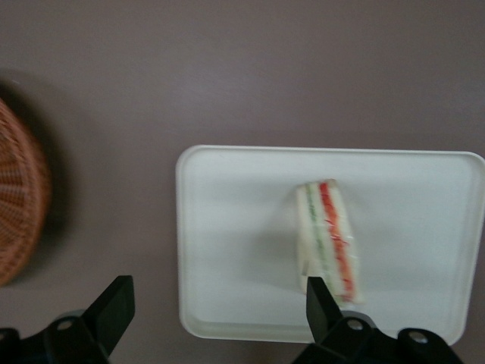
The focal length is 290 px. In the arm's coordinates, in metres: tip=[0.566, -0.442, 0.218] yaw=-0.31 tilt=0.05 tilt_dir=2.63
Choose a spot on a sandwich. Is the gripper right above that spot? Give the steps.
Sandwich: at (327, 240)
Going straight down, the gripper lands at: (243, 200)
Gap right in the image ≈ 0.095 m
Gap up in the image ≈ -0.031 m
Image right, in the arm's axes = (cos(yaw), sin(yaw)) = (cos(-0.31), sin(-0.31)) = (0.952, -0.305)
Image up, in the arm's axes = (-sin(yaw), cos(yaw)) = (0.305, 0.952)
Move = gap right · image right + gap up · image up = 0.095 · (0.952, -0.305) + (-0.031) · (0.305, 0.952) = (0.081, -0.058) m
Target = tip + move = (0.566, -0.442) + (0.081, -0.058) = (0.647, -0.500) m
Length of the move = √(0.081² + (-0.058)²) = 0.100 m
Lined up (within 0.02 m)? 0.100 ≥ 0.02, so no
